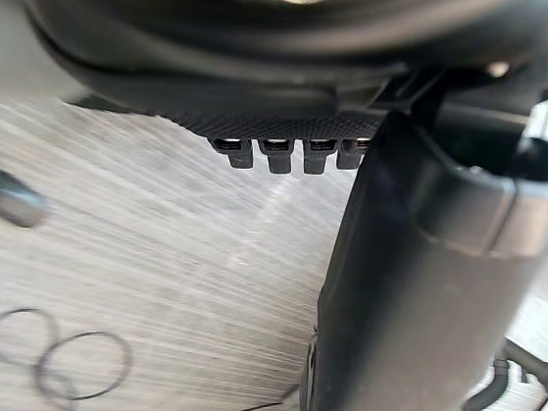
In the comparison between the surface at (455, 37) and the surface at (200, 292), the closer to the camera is the surface at (455, 37).
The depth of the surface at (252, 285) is 79.9cm.
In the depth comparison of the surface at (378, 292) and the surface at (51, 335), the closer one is the surface at (378, 292).
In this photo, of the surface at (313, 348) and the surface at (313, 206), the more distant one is the surface at (313, 206).
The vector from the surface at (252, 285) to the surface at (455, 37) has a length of 80.2cm.
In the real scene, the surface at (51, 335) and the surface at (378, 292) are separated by 78.4cm, point to point.
